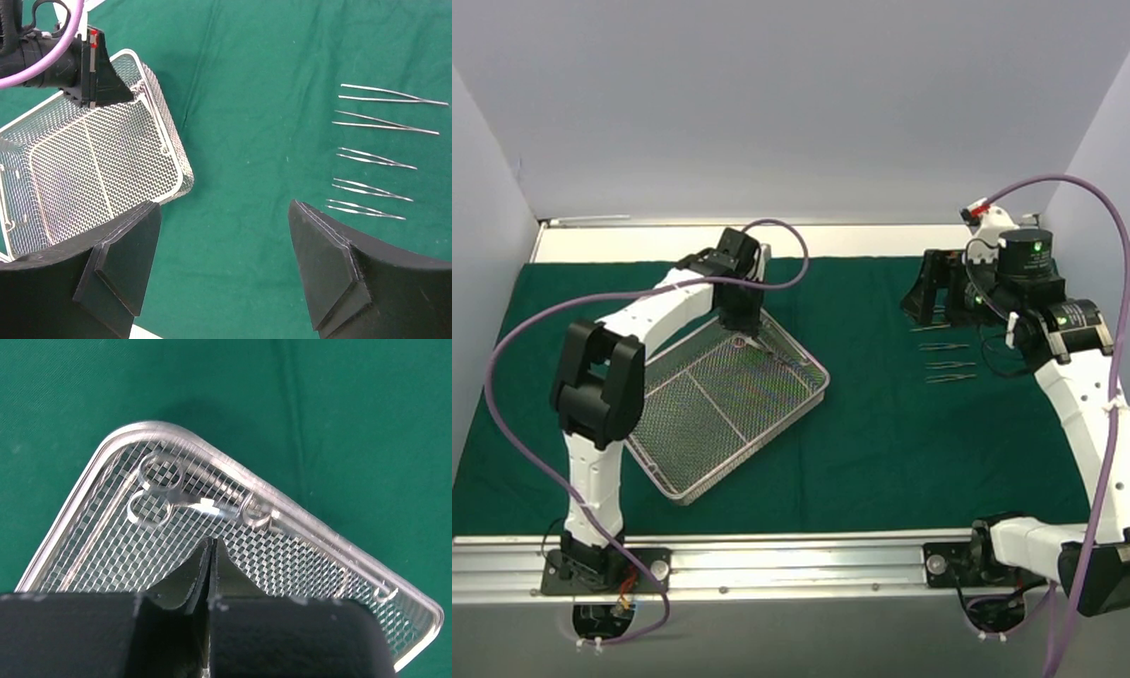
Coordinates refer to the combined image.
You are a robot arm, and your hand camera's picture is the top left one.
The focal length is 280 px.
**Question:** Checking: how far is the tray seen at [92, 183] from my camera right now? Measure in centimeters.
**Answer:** Roughly 51 cm.

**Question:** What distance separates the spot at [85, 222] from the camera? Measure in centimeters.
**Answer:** 51 cm, roughly.

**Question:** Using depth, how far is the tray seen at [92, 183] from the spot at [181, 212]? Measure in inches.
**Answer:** Straight line: 7 in.

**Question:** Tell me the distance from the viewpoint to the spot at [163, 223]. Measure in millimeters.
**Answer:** Depth: 460 mm.

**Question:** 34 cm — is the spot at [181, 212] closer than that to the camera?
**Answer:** Nope

